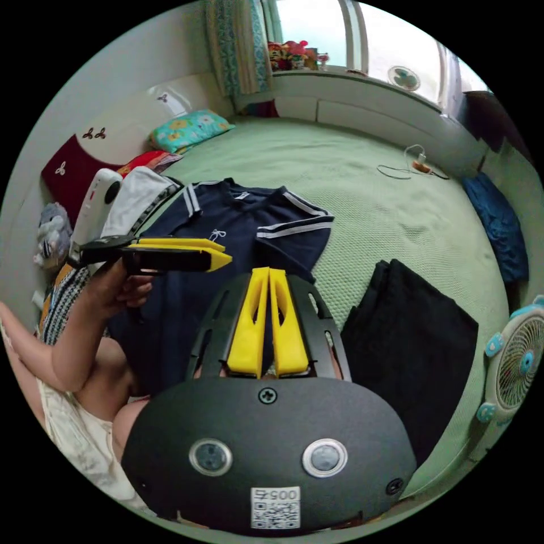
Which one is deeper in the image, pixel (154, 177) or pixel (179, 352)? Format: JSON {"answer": "pixel (154, 177)"}
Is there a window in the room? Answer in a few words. Yes, there is.
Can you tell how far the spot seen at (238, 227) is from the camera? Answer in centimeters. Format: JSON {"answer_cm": 33.0}
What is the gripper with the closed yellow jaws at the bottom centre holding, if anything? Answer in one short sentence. It does not appear to be holding anything.
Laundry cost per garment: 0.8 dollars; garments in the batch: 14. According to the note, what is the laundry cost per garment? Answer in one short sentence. The laundry cost is 0.8 dollars per garment.
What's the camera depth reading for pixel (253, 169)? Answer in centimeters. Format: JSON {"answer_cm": 45.9}
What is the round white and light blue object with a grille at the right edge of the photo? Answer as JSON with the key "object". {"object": "electric fan"}
